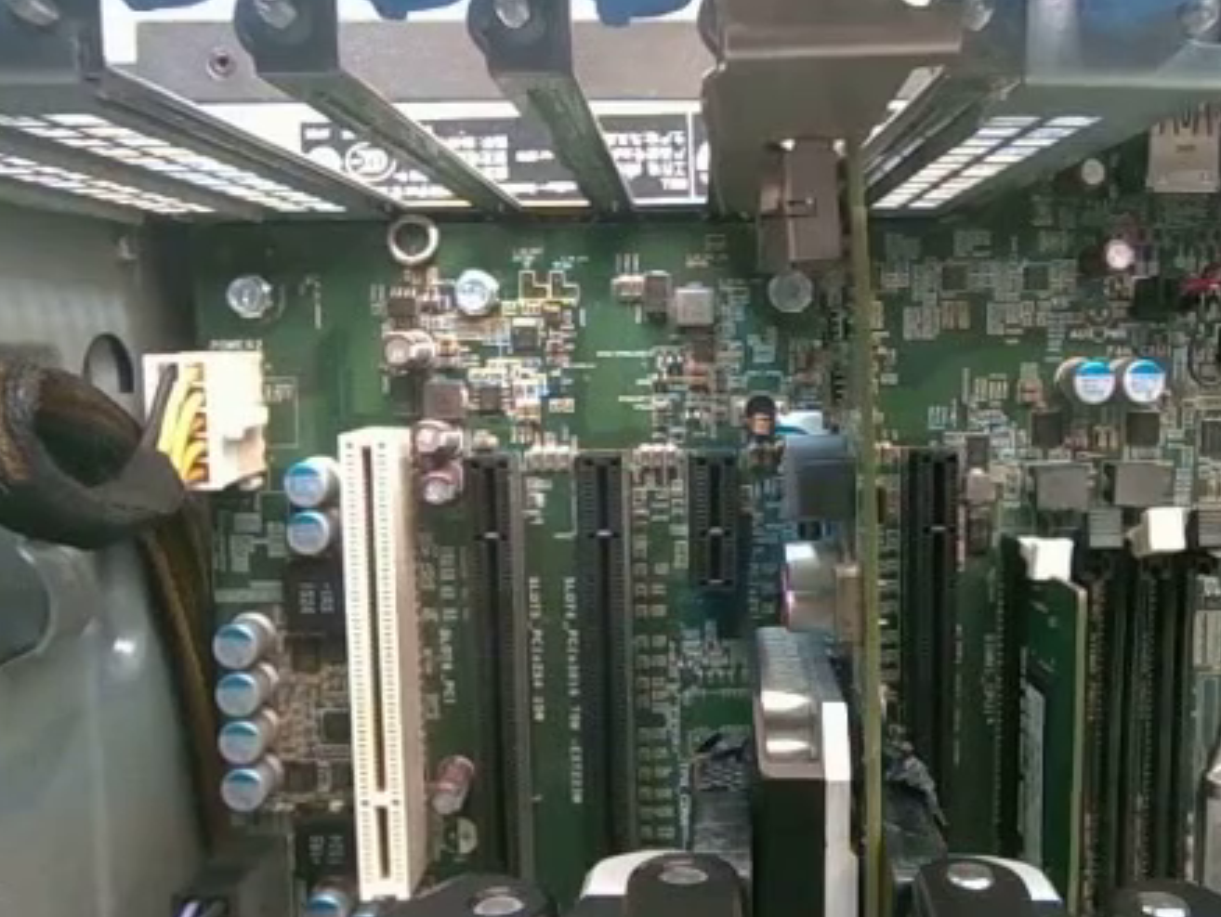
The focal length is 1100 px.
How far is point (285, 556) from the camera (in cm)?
20.7
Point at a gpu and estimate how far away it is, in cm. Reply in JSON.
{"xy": [801, 837], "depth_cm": 12.5}
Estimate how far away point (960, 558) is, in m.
0.211
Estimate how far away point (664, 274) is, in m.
0.205
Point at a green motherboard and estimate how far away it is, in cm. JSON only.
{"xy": [1172, 517], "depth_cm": 19.6}
